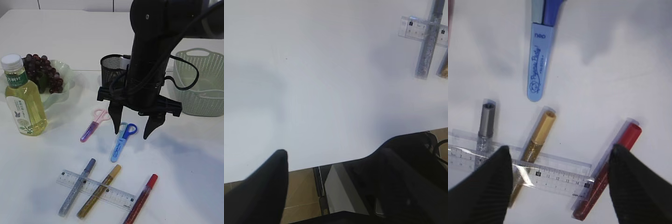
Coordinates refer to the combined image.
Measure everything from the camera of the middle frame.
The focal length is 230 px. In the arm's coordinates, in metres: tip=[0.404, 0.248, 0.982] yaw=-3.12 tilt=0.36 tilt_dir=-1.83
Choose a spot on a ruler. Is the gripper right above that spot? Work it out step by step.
Ruler: at (440, 34)
Spot straight below the gripper: (316, 122)
Gap right in the image ≈ 0.182 m
Gap up in the image ≈ 0.131 m
Image right, in the arm's axes = (cos(yaw), sin(yaw)) = (cos(-3.12), sin(-3.12)) = (-1.000, -0.022)
Image up, in the arm's axes = (-sin(yaw), cos(yaw)) = (0.022, -1.000)
Move = gap right * image right + gap up * image up = 0.182 * (-1.000, -0.022) + 0.131 * (0.022, -1.000) = (-0.179, -0.135) m
Goal = tip + move = (0.404, 0.248) + (-0.179, -0.135) = (0.225, 0.113) m
Distance to move = sqrt((-0.179)^2 + (-0.135)^2) = 0.224 m
Lined up (within 0.02 m)? 0.224 >= 0.02, so no
